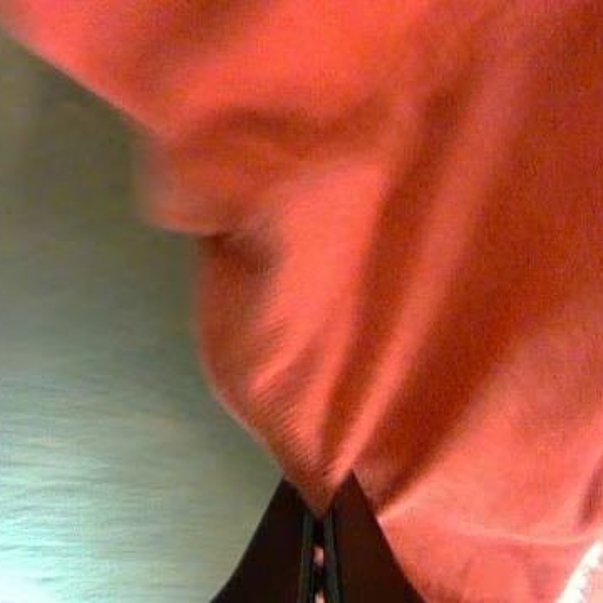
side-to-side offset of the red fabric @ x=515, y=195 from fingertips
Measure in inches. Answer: right: 1.5
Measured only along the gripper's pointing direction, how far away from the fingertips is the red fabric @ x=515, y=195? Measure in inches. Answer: 1.3
